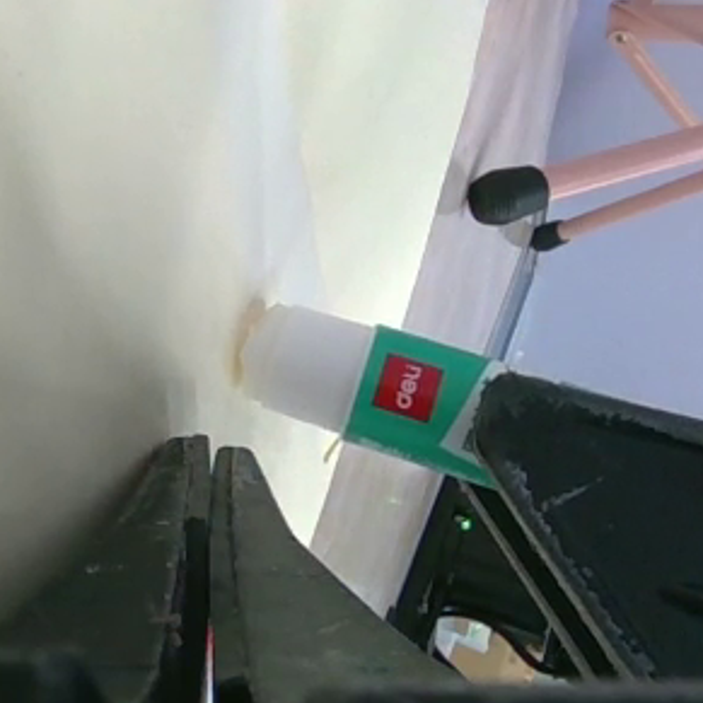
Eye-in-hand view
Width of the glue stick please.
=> approximately 19 mm
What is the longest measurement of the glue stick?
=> approximately 37 mm
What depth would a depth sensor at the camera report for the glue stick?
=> approximately 160 mm
